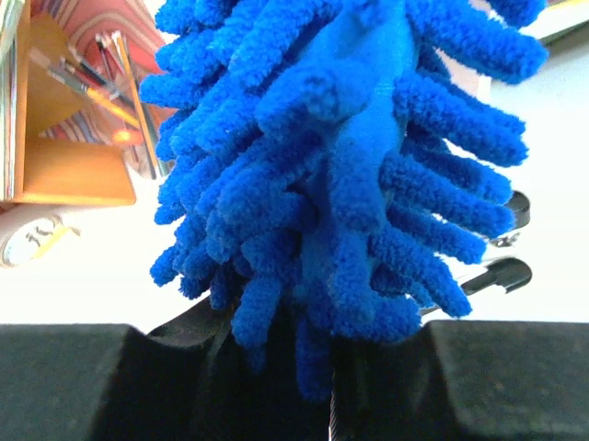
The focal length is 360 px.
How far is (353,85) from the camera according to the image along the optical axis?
6.2 cm

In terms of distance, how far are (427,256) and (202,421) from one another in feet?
0.168

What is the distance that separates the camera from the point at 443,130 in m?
0.068

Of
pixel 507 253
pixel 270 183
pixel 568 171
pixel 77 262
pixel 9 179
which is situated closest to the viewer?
pixel 270 183

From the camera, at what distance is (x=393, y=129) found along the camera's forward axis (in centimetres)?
7.0

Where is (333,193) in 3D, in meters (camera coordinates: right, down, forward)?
(0.007, -0.005, 0.066)

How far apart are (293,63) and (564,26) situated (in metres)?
0.377

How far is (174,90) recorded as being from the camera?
3.21 inches

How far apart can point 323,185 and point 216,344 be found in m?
0.035

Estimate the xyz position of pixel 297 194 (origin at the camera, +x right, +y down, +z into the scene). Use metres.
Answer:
(0.001, -0.005, 0.072)

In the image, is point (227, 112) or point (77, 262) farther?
point (77, 262)

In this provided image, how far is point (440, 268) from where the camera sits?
7.4 cm

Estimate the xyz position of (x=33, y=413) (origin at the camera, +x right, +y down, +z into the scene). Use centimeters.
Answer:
(-2.2, 1.7, 3.1)

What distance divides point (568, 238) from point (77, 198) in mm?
541

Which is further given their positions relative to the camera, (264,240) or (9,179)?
(9,179)

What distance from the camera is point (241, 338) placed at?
7.1 centimetres

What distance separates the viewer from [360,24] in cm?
6.4

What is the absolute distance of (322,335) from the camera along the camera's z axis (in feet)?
0.248

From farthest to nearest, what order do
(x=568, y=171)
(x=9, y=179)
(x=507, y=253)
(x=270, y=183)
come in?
(x=9, y=179)
(x=568, y=171)
(x=507, y=253)
(x=270, y=183)

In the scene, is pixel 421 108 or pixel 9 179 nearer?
pixel 421 108

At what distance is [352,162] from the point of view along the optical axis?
0.066 m

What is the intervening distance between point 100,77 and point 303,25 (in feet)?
1.543

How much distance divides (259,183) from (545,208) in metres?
0.373
